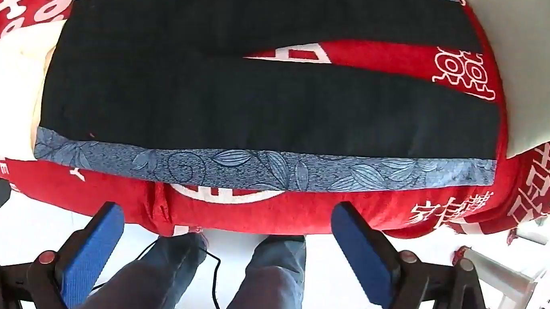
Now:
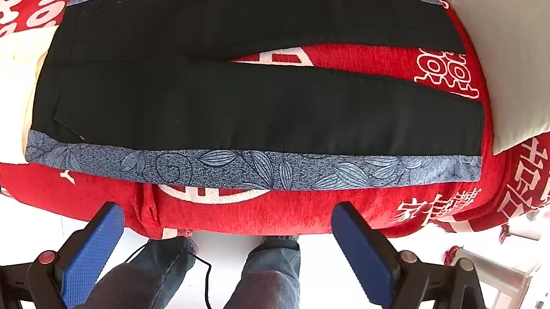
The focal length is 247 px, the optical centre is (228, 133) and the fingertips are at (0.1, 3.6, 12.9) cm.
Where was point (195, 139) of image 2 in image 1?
[209, 138]
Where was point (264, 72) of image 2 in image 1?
[281, 69]
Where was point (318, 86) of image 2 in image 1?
[336, 84]
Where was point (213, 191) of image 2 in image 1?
[226, 191]
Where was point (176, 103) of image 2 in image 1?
[189, 100]
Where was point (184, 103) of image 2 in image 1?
[198, 101]
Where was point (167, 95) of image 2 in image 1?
[180, 92]
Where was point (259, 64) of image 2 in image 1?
[275, 61]
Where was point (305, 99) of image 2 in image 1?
[323, 98]
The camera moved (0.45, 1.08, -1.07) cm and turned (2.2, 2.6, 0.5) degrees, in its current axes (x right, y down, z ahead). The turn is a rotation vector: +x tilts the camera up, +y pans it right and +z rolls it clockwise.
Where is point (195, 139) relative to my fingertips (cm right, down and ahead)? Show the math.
Match in image 1: (209, 138)
Lens distortion: small
With the camera's turn undone = (209, 138) rotated by (-2.2, -2.6, -0.5) degrees = (198, 148)
Disparity in y = 148 - 139 = 9 px, too small to triangulate
Estimated depth ≈ 31.7 cm
Right of the camera = (x - centre x) * depth / focal length = (195 - 228) * 31.7 / 247 = -4.2 cm
Down from the camera = (y - centre y) * depth / focal length = (139 - 133) * 31.7 / 247 = 0.8 cm
Offset = (right, down, depth) - fingertips = (-4.2, 0.8, 31.7) - (0.1, 3.6, 12.9) = (-4.3, -2.8, 18.8) cm
Would the fingertips close on that exact spot? no
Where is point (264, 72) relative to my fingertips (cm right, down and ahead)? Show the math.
Match in image 1: (281, 69)
Lens distortion: small
With the camera's turn undone = (281, 69) rotated by (-2.2, -2.6, -0.5) degrees = (268, 79)
Disparity in y = 79 - 72 = 7 px, too small to triangulate
Estimated depth ≈ 31.6 cm
Right of the camera ≈ 4.8 cm
Down from the camera ≈ -8.0 cm
Offset = (right, down, depth) - fingertips = (4.8, -8.0, 31.6) - (0.1, 3.6, 12.9) = (4.7, -11.6, 18.7) cm
Would the fingertips close on that exact spot? no
